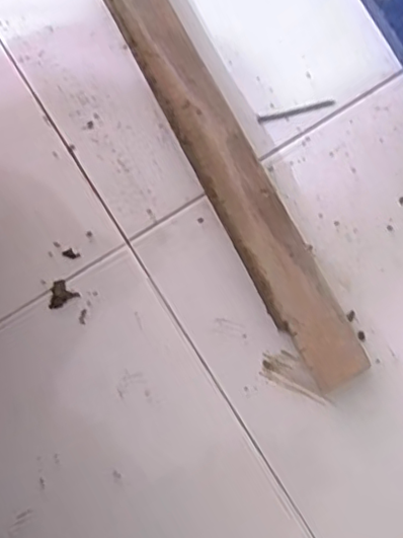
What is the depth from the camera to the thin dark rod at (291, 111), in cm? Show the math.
Edge pixels: (257, 121), (335, 102)
True span across the view ≈ 7.3 cm
Span in the image = √((335 − 257)² + (121 − 102)²) = 80 px
Focal length ≈ 630 px
Depth = focal length × true span / span in the image = 630 × 7.3 / 80 = 57.5 cm
